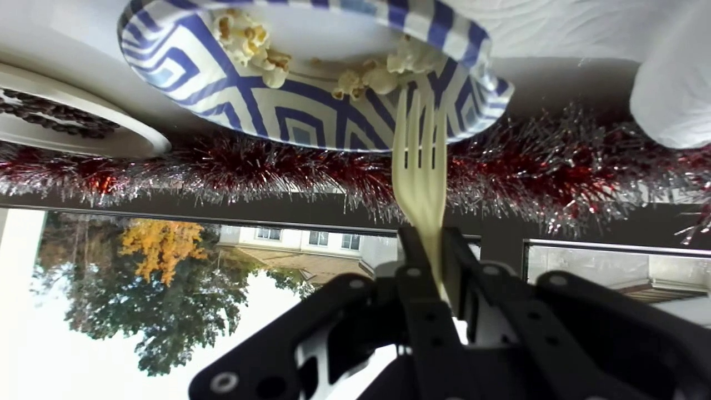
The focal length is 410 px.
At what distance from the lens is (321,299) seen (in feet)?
0.36

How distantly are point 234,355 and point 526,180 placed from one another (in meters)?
0.21

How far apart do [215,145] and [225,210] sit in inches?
10.73

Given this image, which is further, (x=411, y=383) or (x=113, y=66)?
(x=113, y=66)

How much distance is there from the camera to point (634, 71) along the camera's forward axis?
18.7 centimetres

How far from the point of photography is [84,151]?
0.42 metres

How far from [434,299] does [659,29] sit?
0.14 m

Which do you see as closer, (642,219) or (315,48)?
(315,48)

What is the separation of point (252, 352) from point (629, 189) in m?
0.22

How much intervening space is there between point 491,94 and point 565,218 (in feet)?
0.47

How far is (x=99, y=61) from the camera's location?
9.55 inches

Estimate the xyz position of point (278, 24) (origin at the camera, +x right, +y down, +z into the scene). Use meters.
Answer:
(-0.034, -0.077, 0.175)

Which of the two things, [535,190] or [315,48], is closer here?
[315,48]

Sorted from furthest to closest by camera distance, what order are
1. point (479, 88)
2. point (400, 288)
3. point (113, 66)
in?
point (113, 66) → point (479, 88) → point (400, 288)

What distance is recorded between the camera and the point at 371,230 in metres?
0.54

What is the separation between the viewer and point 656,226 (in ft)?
1.30

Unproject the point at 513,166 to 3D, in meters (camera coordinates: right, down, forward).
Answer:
(0.098, -0.023, 0.256)

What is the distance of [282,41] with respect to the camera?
189mm

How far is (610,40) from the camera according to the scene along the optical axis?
0.17 metres

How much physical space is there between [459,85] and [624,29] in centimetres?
6.4

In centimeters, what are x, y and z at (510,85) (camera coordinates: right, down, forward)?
(5.5, -4.2, 14.7)

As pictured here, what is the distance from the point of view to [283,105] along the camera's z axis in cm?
22.0

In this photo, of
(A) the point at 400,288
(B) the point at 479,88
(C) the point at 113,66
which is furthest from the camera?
(C) the point at 113,66
